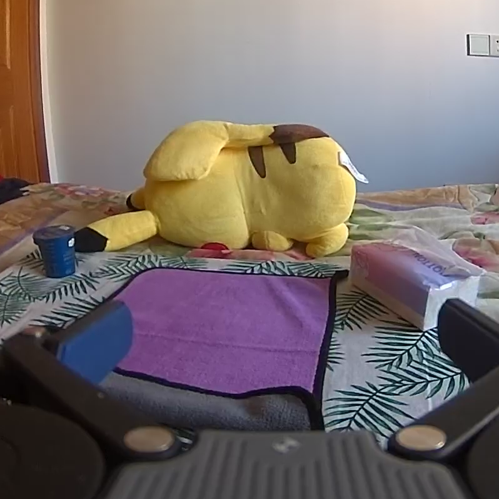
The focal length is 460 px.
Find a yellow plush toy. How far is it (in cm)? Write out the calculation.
Location: (266, 187)
Edge pixels: (219, 242), (221, 122)
Size in the image = sqrt((221 - 219)^2 + (242 - 122)^2) = 120 px
True size: about 21.5 cm
Distance from the camera = focal length * true size / size in the image = 460 * 21.5 / 120 = 82.4 cm
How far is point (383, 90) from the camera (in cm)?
172.2
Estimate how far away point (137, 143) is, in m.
1.94
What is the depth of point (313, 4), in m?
1.68
